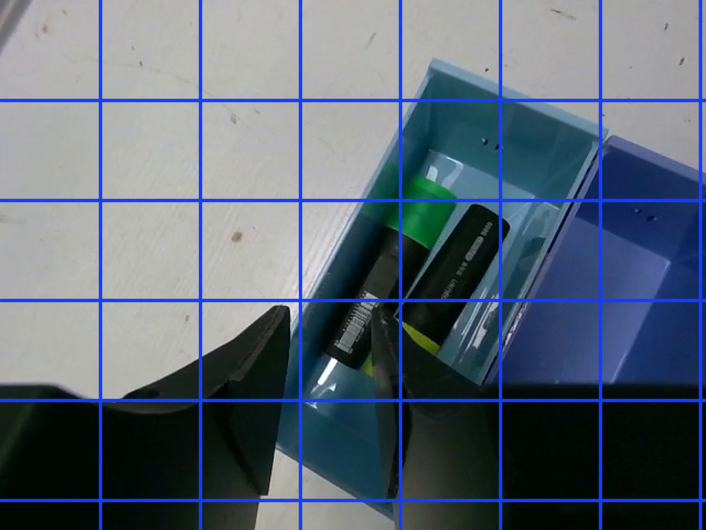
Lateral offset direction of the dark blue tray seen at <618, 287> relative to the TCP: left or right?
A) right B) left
A)
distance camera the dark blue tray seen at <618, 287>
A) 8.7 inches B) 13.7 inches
A)
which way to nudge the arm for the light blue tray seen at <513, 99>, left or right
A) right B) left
A)
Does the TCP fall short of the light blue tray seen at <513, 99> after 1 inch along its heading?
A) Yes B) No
A)
